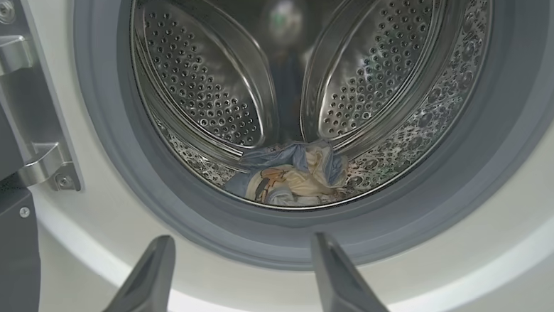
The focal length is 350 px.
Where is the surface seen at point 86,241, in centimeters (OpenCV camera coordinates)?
(-14.7, 6.6, 25.2)

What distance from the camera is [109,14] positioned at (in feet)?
0.601

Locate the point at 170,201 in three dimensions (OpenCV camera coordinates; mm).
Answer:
(-77, 33, 244)

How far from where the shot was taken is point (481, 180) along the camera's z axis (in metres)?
0.248

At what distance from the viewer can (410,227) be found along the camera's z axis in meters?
0.264

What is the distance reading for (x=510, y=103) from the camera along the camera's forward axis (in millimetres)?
234

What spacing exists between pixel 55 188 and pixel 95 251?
61 mm

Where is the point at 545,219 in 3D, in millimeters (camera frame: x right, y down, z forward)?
(197, 47, 273)

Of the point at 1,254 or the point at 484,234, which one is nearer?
the point at 1,254

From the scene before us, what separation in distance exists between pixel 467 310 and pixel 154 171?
0.272 meters

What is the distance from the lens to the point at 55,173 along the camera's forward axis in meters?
0.221

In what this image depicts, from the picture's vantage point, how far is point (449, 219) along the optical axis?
261 millimetres

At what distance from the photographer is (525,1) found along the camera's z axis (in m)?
0.213

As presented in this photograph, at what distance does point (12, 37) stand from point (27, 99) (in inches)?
1.43

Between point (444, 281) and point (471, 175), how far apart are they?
3.89 inches

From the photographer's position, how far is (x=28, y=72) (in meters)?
0.188

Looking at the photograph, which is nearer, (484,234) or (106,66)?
(106,66)

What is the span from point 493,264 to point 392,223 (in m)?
0.092

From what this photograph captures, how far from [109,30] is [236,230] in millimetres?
168

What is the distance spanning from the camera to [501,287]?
284 mm
